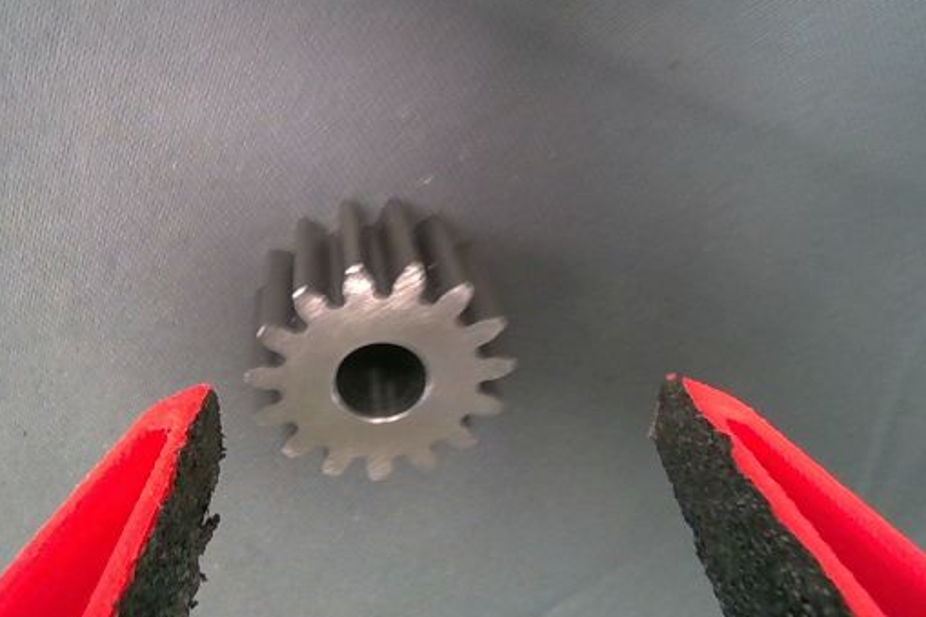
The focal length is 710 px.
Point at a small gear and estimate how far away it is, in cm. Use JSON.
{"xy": [379, 317], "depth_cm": 10.4}
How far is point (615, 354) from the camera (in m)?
0.140
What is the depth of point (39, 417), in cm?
13.4
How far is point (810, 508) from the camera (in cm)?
7.3
